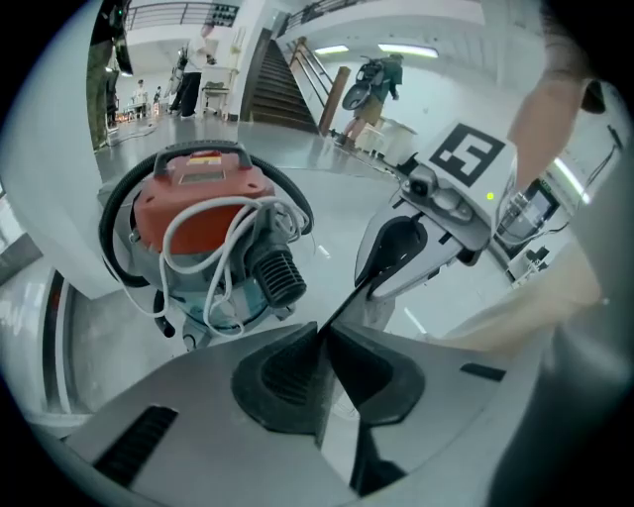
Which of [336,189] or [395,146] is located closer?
[336,189]

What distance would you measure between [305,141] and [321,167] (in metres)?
0.86

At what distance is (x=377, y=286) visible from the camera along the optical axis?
0.13 m

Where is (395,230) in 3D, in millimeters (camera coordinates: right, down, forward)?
(85, -23, 155)

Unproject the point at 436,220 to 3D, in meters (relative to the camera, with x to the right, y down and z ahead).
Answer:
(0.107, -0.028, 0.115)

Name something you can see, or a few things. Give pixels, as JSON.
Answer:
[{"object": "white cord", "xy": [212, 239]}]

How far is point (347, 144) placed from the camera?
6.577 feet

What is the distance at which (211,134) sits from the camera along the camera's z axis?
0.81m

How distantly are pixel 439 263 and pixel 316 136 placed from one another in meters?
2.51

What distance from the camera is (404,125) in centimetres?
183.2

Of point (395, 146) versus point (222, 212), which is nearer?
point (222, 212)

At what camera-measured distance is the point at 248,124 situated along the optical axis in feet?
4.50

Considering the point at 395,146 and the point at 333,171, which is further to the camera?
the point at 395,146

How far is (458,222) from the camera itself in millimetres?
101

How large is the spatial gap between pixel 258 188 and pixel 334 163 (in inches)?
37.82

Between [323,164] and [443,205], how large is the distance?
894mm

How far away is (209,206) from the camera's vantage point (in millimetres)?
117

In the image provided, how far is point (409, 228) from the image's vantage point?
0.488ft
